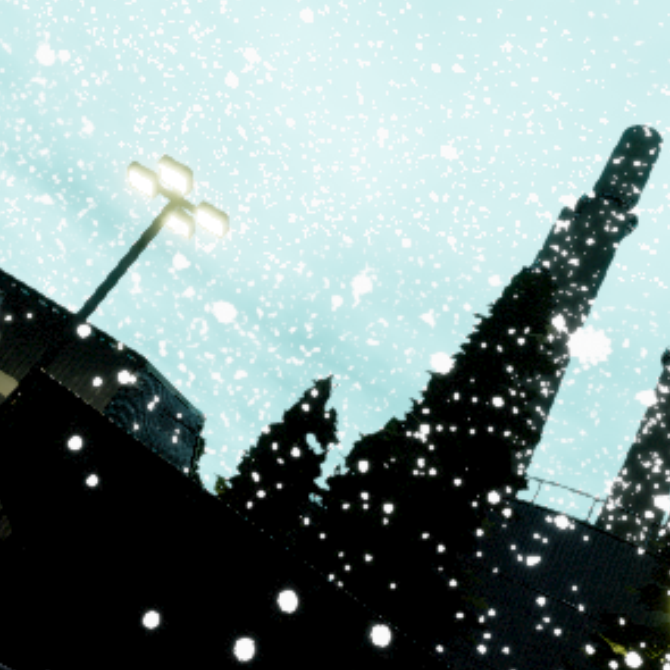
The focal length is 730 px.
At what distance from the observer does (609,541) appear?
26862mm

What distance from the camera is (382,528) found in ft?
78.8

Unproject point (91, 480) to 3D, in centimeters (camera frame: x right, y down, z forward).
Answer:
(-272, 164, 800)

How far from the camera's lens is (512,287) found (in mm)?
26887

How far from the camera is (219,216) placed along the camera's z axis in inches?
597

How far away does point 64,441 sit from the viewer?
936cm

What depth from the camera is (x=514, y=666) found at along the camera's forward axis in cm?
2518

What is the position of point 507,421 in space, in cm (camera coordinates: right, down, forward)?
(597, 303, 2560)

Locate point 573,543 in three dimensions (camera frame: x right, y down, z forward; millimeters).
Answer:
(8708, 7698, 27098)

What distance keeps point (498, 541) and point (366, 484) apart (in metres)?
6.09

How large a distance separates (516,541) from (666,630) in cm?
841

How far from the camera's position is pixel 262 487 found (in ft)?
61.5

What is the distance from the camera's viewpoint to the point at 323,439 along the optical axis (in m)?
20.6

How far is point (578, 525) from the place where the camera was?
90.0 ft

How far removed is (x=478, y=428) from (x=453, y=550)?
418 centimetres
